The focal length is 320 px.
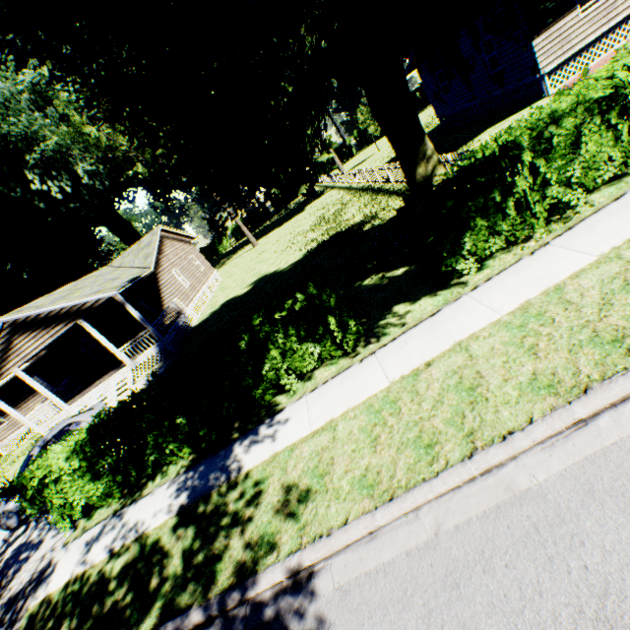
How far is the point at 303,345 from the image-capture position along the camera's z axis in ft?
23.4

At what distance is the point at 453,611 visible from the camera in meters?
2.99

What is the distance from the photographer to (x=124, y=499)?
8.34m

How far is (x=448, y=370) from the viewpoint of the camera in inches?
203

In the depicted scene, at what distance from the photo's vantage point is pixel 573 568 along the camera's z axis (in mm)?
2758

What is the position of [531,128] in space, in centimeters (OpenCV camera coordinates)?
(410, -354, 598)

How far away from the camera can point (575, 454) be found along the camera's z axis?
11.1 ft

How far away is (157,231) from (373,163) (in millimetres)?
21957

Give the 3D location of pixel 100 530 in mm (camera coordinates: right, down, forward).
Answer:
(-5220, 5244, 7680)

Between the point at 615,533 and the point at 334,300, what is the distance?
525 cm

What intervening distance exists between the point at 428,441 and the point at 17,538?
47.2 feet

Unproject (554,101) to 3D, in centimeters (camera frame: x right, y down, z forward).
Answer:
(499, -444, 656)

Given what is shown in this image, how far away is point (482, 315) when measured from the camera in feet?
18.7

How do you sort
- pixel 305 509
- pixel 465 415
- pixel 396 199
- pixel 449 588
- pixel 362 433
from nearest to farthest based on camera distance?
pixel 449 588
pixel 465 415
pixel 305 509
pixel 362 433
pixel 396 199

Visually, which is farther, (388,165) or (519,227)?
(388,165)

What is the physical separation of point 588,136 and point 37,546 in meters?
17.1

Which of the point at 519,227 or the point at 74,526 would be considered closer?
the point at 519,227

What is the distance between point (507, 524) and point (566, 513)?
549 mm

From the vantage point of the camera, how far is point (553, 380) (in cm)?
402

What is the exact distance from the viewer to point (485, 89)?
57.0 ft

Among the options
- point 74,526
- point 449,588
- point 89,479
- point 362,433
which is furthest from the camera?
point 74,526

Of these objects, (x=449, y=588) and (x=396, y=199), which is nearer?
(x=449, y=588)

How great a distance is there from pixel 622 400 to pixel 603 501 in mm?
1211
